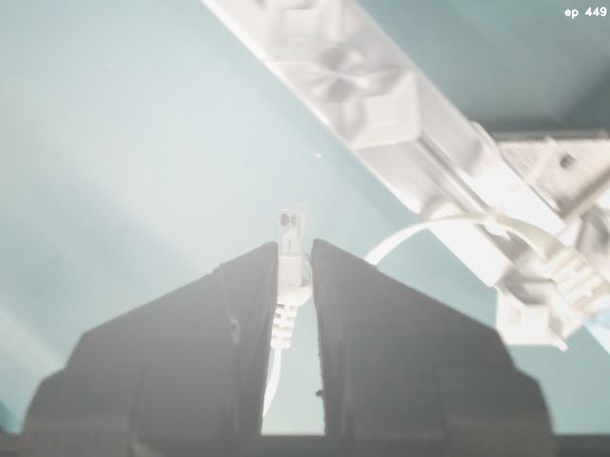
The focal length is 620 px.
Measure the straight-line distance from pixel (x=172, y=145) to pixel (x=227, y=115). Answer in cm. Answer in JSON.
{"result_cm": 2}
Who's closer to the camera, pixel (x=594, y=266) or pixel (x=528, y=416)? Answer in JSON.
{"result": "pixel (x=528, y=416)"}
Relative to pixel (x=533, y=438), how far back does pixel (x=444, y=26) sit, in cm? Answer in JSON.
{"result_cm": 13}
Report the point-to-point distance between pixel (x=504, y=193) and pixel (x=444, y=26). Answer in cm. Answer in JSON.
{"result_cm": 6}
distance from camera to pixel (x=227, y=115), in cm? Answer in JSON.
{"result_cm": 21}
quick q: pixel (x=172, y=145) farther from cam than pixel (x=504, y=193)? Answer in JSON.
{"result": true}
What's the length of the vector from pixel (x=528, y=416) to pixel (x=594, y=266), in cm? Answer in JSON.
{"result_cm": 12}
